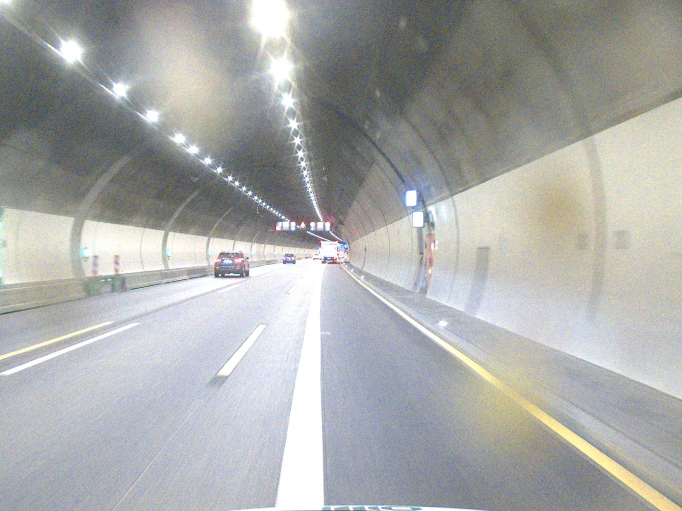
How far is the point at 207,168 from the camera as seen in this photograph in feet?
163

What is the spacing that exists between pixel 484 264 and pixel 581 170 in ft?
20.5

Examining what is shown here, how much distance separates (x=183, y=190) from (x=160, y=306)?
3577 centimetres

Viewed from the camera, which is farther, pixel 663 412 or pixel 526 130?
pixel 526 130

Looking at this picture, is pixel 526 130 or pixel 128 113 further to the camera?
pixel 128 113

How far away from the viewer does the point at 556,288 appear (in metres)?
11.4

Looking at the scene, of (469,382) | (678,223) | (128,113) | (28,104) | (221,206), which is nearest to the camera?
(678,223)

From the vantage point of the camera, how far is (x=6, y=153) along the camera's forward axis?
25.3 meters

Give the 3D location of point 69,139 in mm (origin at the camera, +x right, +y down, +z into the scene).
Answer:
(-11400, -4643, 28688)

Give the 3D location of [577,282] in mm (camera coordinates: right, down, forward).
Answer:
(3568, 395, 10424)

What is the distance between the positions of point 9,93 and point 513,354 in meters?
18.9

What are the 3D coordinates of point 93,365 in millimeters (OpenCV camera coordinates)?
(-3103, 1316, 8612)

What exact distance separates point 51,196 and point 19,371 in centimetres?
2578

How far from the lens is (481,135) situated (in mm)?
14606

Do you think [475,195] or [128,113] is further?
[128,113]

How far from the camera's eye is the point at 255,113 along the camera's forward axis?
34280 mm

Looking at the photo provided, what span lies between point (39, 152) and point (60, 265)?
24.9 ft

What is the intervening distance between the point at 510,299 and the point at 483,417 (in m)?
7.25

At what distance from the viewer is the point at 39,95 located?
77.2ft

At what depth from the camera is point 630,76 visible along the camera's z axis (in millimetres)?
8136

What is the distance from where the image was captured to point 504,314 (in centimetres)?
1388

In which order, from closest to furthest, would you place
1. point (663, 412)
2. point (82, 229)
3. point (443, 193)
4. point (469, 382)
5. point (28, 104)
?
point (663, 412), point (469, 382), point (443, 193), point (28, 104), point (82, 229)

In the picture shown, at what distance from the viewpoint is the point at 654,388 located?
7515mm
